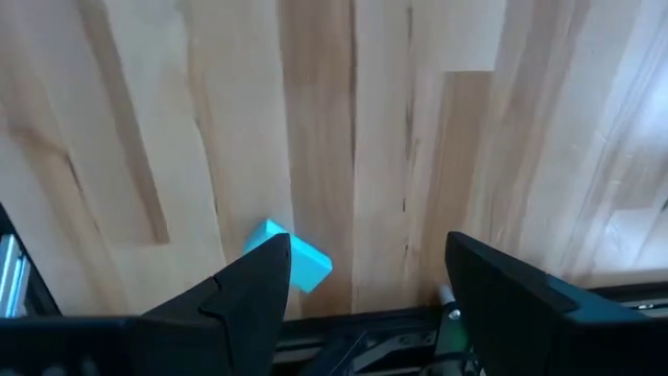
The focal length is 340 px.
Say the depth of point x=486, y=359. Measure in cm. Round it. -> 8
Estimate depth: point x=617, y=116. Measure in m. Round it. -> 0.24
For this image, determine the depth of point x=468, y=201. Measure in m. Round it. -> 0.25
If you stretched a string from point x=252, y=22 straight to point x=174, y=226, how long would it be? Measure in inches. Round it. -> 6
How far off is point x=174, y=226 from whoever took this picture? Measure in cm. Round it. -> 23
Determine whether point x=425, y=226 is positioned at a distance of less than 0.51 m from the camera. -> Yes
